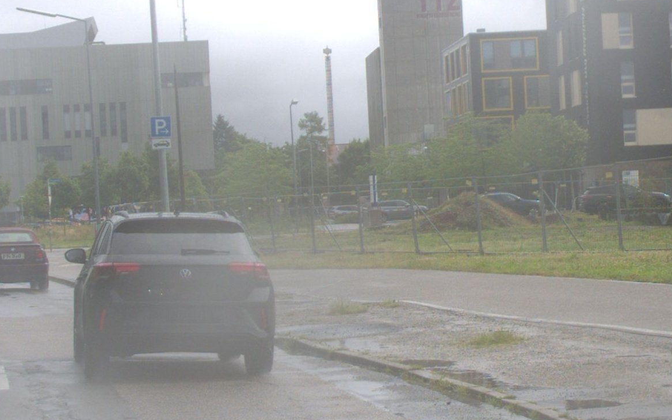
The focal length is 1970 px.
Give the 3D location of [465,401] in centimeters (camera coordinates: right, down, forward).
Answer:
(111, 162, 1687)

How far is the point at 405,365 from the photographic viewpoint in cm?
1918

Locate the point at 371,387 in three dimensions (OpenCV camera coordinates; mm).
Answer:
(313, 1567, 17537)

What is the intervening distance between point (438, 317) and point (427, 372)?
7.89m

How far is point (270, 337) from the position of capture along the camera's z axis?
1751cm

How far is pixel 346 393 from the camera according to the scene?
1728cm

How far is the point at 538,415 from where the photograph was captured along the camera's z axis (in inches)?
569

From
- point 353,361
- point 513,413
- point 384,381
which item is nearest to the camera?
point 513,413

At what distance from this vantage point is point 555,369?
59.0 ft

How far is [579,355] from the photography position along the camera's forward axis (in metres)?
19.1

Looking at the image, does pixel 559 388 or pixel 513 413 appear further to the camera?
pixel 559 388

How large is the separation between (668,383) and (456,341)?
5973 millimetres

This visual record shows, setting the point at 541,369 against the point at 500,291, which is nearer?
the point at 541,369

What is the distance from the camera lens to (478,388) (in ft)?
54.8

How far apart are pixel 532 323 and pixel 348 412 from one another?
8941 mm

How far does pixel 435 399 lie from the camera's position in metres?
16.4

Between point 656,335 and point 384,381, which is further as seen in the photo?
point 656,335

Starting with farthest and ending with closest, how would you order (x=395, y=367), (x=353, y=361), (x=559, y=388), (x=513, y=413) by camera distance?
(x=353, y=361)
(x=395, y=367)
(x=559, y=388)
(x=513, y=413)

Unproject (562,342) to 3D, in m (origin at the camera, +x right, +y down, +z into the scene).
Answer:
(2.38, 1.38, 20.69)

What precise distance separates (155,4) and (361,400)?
23943 mm

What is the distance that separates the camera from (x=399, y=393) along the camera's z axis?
1701 cm

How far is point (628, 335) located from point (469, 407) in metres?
5.62

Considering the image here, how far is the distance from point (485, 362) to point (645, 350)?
1565mm
